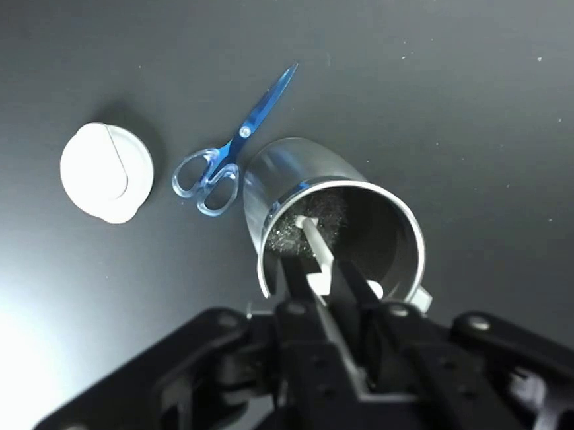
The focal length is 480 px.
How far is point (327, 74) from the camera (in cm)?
44.4
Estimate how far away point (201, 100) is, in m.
0.452
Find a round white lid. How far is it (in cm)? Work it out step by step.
Pixel: (105, 162)
Opposite edges: (62, 154), (150, 189)
Apparent size = √((150 − 62)² + (189 − 154)²) = 95 px
True size ≈ 8.7 cm
Distance from the camera = focal length × true size ÷ apparent size = 480 × 8.7 ÷ 95 = 44.0 cm
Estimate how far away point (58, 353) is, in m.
0.524
